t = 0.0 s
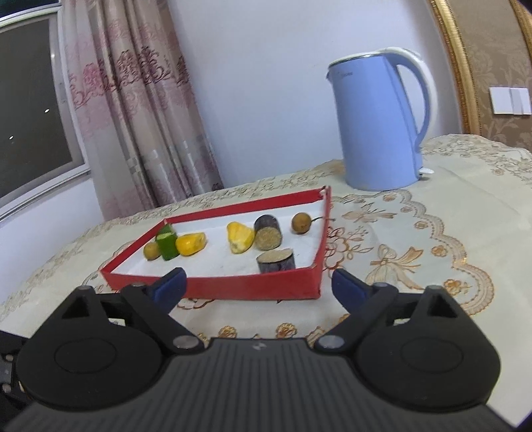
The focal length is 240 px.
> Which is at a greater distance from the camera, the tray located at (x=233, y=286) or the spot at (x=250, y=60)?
The spot at (x=250, y=60).
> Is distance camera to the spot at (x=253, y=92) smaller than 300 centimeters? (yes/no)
Yes.
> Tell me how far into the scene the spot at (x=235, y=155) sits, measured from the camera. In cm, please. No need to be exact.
136 centimeters.
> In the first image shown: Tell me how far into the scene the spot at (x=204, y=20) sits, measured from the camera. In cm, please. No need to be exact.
106 centimeters.
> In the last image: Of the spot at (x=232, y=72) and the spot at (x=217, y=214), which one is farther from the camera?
The spot at (x=232, y=72).
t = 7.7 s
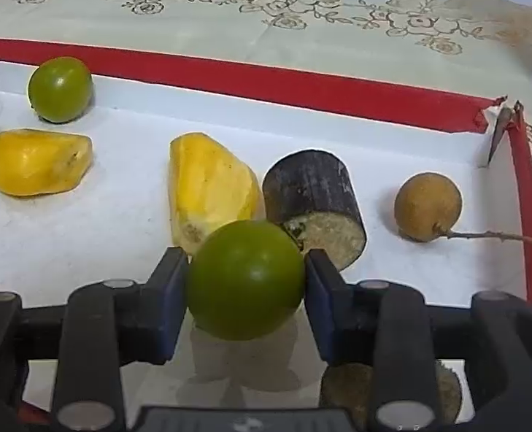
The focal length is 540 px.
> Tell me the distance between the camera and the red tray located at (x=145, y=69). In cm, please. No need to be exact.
27 centimeters.
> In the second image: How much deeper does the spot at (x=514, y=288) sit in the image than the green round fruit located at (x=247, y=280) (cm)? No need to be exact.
5 centimeters.
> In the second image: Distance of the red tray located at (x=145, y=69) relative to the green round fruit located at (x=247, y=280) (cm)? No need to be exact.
18 centimeters.
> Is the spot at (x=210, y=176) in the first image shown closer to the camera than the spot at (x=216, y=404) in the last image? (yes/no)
No.
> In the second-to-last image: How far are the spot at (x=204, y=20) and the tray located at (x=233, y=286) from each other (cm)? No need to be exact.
142 centimeters.
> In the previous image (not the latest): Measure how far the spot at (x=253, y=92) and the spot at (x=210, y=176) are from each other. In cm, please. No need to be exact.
52 centimeters.
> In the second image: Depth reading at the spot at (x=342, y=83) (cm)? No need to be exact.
26 centimeters.
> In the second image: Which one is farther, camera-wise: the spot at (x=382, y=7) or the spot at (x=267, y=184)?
The spot at (x=382, y=7).
